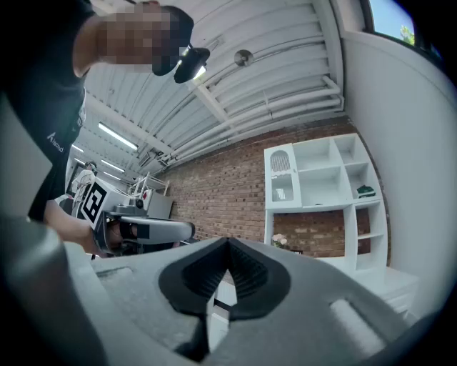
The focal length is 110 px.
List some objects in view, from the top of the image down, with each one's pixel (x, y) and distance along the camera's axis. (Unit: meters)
white cabinet: [320, 153]; 1.030 m
white cabinet: [282, 181]; 0.946 m

